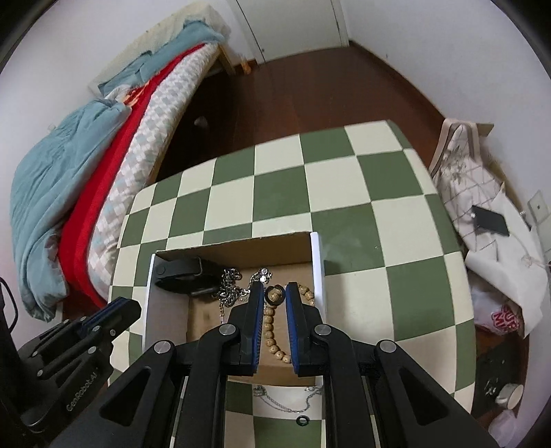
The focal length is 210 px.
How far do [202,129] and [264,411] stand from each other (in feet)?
4.818

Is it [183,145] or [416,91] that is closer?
[416,91]

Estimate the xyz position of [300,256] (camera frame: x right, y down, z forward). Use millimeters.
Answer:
(26, 22, 208)

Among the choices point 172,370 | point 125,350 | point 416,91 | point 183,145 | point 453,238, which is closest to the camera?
point 172,370

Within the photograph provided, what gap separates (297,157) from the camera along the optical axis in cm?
29.2

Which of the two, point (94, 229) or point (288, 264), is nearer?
point (288, 264)

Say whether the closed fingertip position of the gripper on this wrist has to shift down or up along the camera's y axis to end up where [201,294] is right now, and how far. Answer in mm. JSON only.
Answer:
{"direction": "down", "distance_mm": 32}

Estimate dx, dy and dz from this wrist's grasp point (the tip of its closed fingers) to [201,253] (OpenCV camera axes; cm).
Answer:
(-7.3, -1.7, 7.5)

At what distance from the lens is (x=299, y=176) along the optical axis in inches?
10.91

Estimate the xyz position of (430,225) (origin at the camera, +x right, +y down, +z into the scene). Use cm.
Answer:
(17.9, -1.0, 19.5)

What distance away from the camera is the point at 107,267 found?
349 millimetres

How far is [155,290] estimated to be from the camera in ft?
0.652

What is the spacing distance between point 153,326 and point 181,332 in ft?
0.153

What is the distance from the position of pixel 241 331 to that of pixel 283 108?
4.148 feet

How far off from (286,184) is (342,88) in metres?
1.184

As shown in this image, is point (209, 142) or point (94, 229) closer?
point (94, 229)

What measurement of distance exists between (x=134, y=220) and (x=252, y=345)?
0.409m

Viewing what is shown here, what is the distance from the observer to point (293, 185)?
0.273 meters

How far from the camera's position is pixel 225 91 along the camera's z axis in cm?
143.3

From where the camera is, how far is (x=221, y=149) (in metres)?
1.070

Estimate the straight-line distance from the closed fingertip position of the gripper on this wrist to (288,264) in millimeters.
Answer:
99

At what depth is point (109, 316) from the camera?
111 mm

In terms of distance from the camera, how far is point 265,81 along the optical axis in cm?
131.3

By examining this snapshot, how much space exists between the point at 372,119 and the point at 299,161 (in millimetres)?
861

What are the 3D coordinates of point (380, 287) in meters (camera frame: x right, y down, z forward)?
(0.107, 0.053, 0.191)

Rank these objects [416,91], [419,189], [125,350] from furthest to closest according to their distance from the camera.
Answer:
[416,91], [125,350], [419,189]

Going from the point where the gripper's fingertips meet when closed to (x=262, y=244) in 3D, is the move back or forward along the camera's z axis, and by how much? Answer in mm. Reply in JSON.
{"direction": "forward", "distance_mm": 55}
